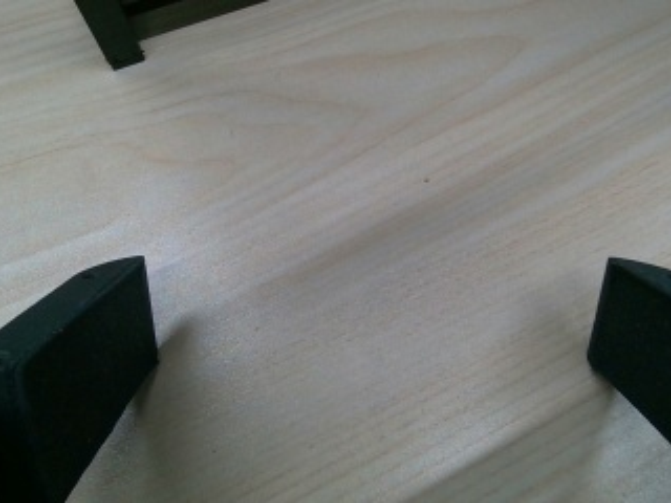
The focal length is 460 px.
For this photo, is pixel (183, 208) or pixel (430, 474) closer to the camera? Pixel (430, 474), it seems.
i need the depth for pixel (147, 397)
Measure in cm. Its depth is about 12.1 centimetres.
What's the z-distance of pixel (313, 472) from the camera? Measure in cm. I'd estimate 11.4 centimetres.
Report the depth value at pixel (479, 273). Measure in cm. About 14.0 centimetres.
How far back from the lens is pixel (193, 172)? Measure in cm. Close to 15.6 centimetres.
